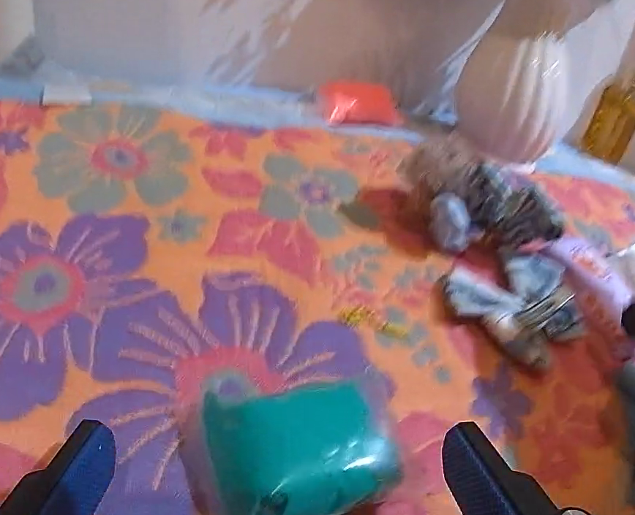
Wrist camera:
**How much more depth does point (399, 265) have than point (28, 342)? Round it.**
3 inches

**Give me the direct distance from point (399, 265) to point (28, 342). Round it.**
7 inches

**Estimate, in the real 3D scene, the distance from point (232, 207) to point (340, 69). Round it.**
9 inches

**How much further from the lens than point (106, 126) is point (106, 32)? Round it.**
3 inches

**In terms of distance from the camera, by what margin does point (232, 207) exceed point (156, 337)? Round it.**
3 inches

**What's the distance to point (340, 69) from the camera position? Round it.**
16 inches

